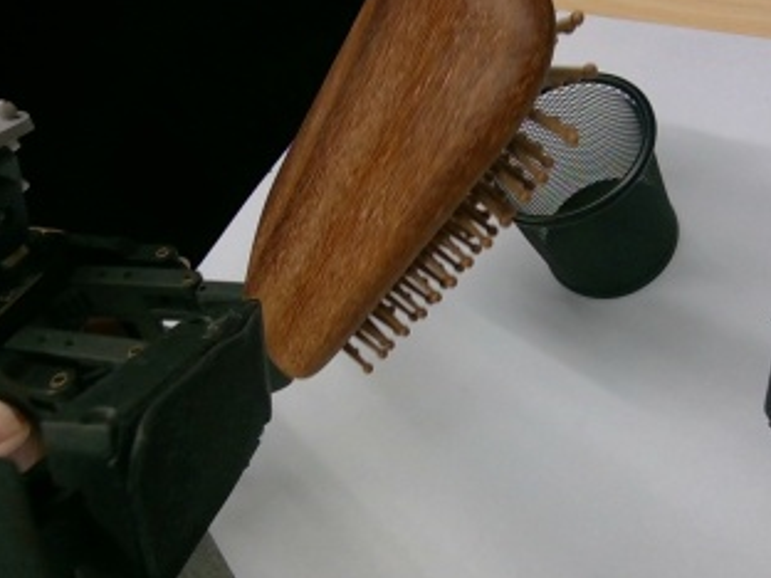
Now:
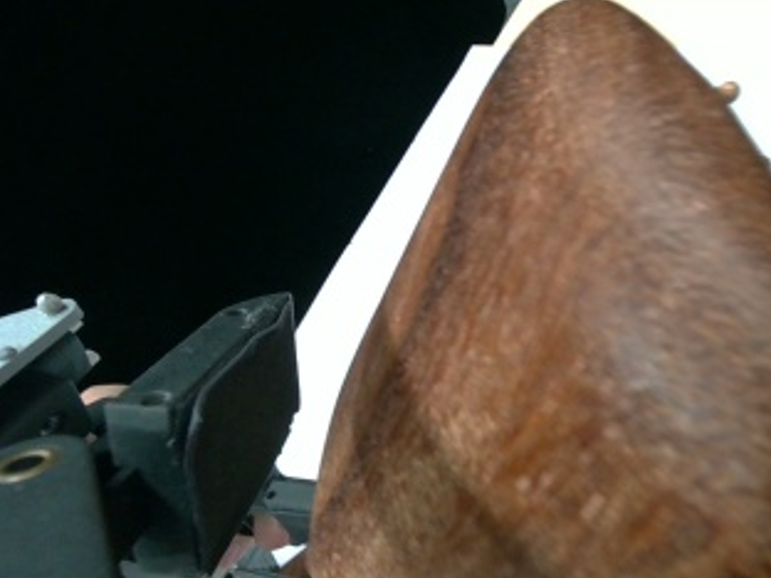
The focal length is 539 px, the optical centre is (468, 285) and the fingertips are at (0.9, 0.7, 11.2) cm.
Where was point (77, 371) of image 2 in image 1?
[20, 184]
